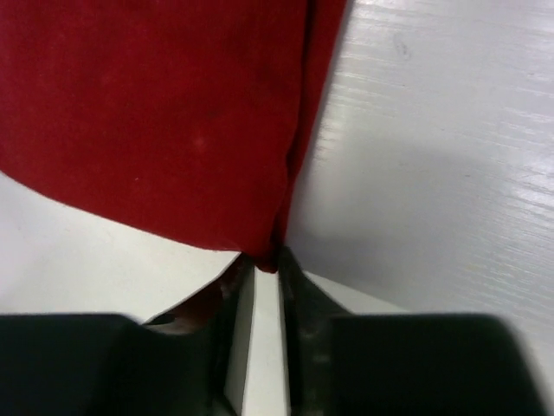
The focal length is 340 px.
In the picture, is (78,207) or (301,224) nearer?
(301,224)

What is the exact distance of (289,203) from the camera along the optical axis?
13.2cm

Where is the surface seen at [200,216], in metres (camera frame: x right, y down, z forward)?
(-0.034, 0.002, 0.149)

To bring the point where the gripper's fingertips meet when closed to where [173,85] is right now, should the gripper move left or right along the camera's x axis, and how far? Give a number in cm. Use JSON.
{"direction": "left", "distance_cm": 3.3}

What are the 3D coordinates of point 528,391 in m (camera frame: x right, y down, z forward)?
(0.022, 0.016, 0.029)

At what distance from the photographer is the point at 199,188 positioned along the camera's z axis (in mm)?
142

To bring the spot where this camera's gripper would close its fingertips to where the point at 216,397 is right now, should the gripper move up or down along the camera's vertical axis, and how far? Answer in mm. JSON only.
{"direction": "down", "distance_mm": 26}

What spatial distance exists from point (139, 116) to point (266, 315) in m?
0.111

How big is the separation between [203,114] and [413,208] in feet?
0.265

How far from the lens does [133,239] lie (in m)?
0.196

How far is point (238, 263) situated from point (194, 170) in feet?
0.139

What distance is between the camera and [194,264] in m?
0.181

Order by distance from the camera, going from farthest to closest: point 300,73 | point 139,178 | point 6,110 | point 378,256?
1. point 6,110
2. point 139,178
3. point 378,256
4. point 300,73

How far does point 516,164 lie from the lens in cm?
9.3

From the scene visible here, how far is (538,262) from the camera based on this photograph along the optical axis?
0.338ft

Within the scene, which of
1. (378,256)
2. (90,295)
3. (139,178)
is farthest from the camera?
(90,295)

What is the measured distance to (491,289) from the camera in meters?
0.114

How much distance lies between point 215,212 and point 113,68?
0.229ft

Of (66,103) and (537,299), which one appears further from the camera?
(66,103)

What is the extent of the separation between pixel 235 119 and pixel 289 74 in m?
0.026

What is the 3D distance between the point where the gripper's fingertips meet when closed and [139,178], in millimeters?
67

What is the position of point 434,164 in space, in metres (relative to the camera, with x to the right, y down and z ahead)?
(0.047, -0.014, 0.103)

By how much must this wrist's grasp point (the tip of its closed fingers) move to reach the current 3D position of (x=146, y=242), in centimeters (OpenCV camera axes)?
(-6.9, -0.1, 4.2)

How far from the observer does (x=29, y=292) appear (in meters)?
0.320

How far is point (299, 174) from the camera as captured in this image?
0.126 metres

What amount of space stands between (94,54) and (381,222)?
0.422ft

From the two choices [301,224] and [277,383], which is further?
[277,383]
